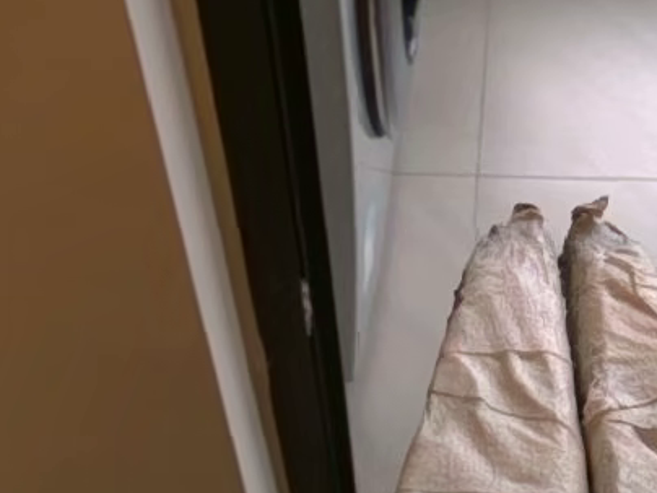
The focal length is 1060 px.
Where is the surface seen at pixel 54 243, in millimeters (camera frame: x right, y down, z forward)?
(-142, -1, 581)

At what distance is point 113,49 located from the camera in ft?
1.610

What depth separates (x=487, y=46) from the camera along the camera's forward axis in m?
1.792

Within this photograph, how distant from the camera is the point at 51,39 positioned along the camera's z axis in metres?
0.493

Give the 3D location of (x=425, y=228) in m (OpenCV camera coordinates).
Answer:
(0.136, -0.023, 1.473)

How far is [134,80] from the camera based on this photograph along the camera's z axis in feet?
1.641

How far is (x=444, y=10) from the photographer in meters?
1.885

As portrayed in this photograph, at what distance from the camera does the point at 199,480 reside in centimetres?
71.4

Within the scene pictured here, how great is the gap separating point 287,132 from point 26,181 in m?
0.146

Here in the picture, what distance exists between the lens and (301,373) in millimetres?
760

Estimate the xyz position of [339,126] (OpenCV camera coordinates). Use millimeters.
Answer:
(12, -110, 997)

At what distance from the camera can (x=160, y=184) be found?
1.776 ft

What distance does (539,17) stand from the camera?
1835 mm
